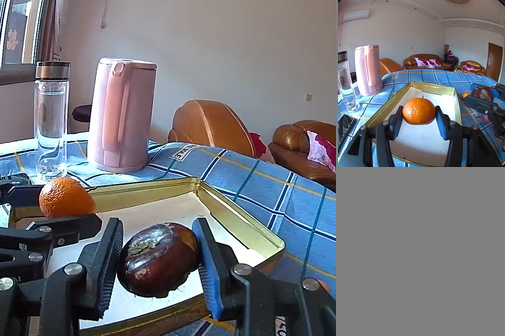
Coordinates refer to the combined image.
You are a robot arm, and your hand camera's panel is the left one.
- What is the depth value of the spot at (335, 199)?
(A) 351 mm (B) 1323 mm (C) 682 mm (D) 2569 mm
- (A)
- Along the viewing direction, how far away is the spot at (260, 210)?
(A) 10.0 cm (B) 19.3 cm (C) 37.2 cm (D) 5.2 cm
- (C)
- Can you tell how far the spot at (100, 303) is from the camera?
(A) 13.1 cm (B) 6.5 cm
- (B)
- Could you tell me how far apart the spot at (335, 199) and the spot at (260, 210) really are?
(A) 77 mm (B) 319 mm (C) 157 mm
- (C)
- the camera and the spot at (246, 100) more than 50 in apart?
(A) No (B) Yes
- (B)
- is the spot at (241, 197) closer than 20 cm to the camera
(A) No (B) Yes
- (A)
